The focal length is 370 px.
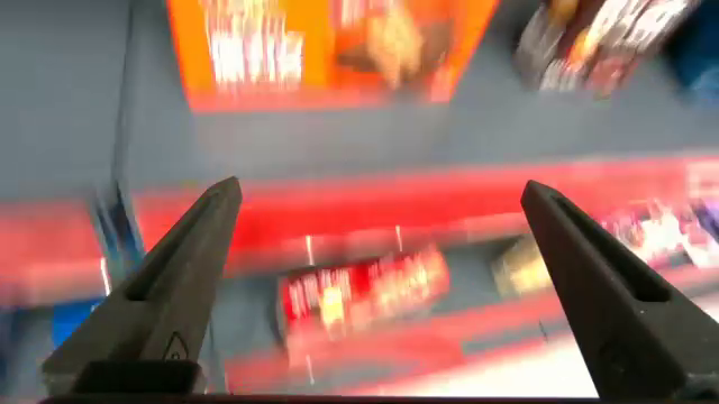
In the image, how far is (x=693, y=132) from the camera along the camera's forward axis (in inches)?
12.01

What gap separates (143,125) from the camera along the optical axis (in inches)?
7.99

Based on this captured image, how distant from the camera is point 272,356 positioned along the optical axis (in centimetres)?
52.9

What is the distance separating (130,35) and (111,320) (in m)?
0.24

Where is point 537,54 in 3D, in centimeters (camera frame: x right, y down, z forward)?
(14.2, -11.5, 28.8)

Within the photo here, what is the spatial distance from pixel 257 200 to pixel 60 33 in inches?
6.66

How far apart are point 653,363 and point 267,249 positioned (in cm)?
18.0

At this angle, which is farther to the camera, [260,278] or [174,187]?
[260,278]

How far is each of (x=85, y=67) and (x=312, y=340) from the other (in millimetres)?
397

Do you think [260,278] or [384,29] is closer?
[384,29]

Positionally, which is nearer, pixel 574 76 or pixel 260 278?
pixel 574 76

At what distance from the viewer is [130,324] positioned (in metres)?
0.07

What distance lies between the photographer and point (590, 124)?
28.6cm

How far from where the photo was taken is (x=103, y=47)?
22.7cm

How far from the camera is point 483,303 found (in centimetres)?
64.4

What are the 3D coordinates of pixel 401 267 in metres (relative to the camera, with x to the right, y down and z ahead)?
(0.063, 0.096, 0.524)

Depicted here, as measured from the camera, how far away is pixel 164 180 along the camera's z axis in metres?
0.19

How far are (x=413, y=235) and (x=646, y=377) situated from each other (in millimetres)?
177

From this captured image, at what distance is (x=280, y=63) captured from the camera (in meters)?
0.21

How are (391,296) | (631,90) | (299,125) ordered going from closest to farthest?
(299,125), (631,90), (391,296)

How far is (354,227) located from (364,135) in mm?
58

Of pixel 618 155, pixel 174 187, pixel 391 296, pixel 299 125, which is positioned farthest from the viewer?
pixel 391 296

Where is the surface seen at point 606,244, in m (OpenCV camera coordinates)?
(0.062, 0.011, 0.091)
